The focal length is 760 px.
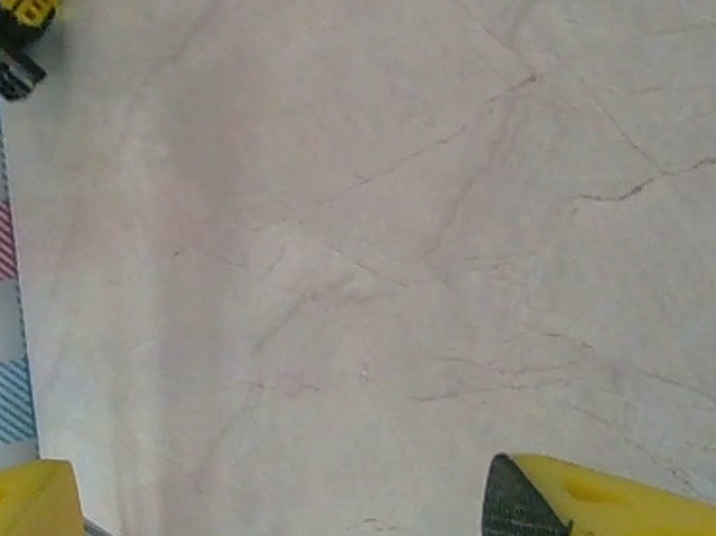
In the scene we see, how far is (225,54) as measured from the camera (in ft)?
1.358

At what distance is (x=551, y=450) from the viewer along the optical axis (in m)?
0.291

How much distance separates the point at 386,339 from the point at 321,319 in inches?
1.80

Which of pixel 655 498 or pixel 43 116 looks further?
pixel 43 116

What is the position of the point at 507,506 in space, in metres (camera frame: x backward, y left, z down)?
(-0.089, -0.016, 0.026)

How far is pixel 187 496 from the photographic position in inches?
20.30

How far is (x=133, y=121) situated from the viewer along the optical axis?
50.9 cm

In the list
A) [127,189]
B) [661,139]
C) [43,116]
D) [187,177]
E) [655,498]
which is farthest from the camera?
[43,116]

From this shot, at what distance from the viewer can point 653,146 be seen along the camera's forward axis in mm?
245

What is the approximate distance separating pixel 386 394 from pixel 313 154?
0.119m

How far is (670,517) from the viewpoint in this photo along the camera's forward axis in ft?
0.252

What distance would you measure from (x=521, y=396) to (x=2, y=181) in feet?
2.227

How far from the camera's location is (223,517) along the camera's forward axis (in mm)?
482

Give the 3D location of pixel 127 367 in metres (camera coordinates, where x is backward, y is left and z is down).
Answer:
(-0.566, 0.176, 0.076)

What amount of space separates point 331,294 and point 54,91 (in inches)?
14.97

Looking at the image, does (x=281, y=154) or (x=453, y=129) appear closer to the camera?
(x=453, y=129)

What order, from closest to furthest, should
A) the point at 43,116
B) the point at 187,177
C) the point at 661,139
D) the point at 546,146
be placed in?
the point at 661,139 < the point at 546,146 < the point at 187,177 < the point at 43,116

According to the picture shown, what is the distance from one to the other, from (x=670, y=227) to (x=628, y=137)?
31mm

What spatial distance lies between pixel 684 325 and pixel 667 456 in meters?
0.044

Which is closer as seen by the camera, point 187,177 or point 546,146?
point 546,146

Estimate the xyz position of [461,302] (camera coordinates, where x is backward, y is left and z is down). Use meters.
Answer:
(-0.313, -0.041, 0.013)

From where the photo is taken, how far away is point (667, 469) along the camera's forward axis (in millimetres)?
259

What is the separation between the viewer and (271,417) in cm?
42.7
